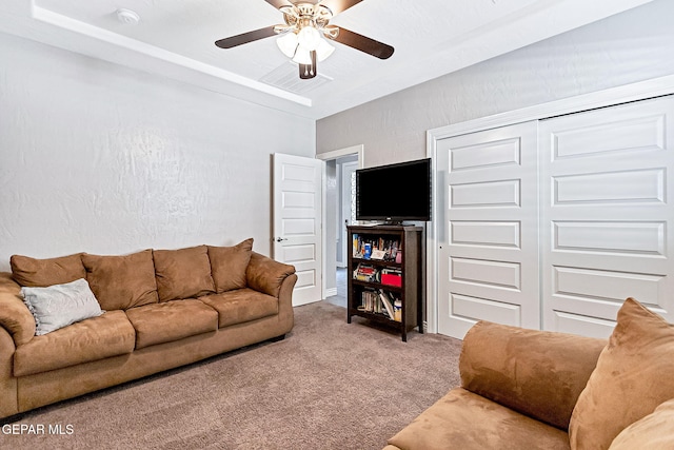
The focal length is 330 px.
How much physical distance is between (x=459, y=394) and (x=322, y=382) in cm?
130

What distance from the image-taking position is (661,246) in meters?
2.27

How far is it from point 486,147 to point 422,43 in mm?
1102

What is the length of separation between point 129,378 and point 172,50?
111 inches

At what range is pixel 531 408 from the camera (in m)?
1.23

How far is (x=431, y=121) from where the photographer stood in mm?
3525

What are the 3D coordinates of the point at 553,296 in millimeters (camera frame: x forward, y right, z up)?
(2746, 1789, -592)

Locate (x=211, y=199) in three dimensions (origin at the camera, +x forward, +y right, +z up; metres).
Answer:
(3.91, -1.48, 0.30)

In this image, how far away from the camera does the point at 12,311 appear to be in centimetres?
197

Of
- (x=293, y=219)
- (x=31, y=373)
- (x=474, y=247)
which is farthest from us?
(x=293, y=219)

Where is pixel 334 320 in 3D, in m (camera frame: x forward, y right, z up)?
(3.89, -0.03, -1.12)

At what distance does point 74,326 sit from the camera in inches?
89.0

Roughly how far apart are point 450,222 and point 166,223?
9.82 feet

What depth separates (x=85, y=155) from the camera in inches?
122

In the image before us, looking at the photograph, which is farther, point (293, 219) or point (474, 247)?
point (293, 219)

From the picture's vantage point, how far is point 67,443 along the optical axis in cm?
179

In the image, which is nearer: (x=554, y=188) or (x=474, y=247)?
(x=554, y=188)

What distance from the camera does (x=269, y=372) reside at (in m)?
2.59

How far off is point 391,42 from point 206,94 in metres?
2.20

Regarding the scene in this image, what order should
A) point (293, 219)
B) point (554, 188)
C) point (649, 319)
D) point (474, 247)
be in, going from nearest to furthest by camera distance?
point (649, 319) < point (554, 188) < point (474, 247) < point (293, 219)

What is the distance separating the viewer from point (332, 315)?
411 centimetres

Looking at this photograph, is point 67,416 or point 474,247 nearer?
point 67,416

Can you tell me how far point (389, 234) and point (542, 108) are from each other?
69.9 inches
